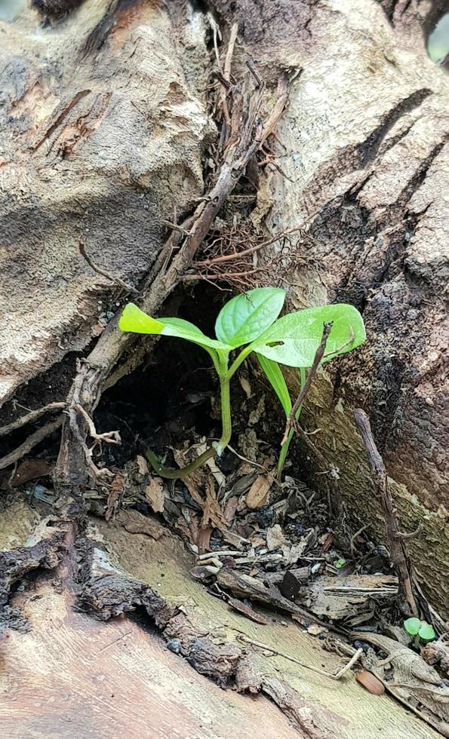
The physical length of the green leaf at [309, 333] comes to roughly 4.0 centimetres.
Taking its longest dimension, the green stem at [291, 430] measures about 4.9 centimetres.
The estimated length of the dry branch at [387, 510] is 7.6 centimetres.
